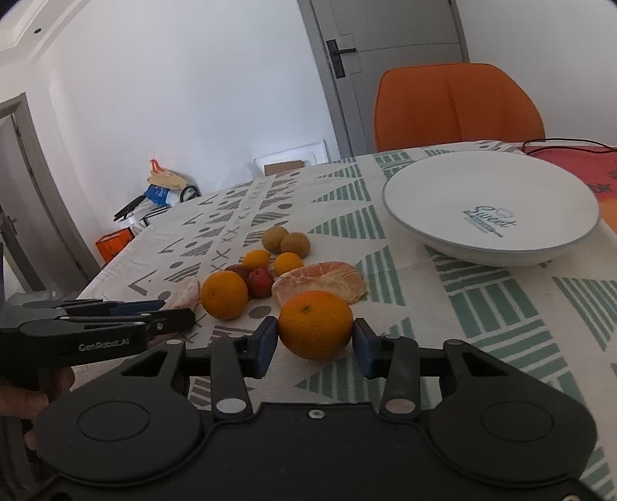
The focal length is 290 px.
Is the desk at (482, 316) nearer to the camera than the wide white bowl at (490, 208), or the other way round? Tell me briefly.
The nearer one is the desk.
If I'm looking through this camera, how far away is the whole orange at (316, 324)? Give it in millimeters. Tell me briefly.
The camera is 129 mm from the whole orange at (316, 324).
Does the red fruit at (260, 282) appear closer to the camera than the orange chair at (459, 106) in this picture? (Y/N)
Y.
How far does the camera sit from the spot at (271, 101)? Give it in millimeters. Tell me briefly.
Around 1499 mm.
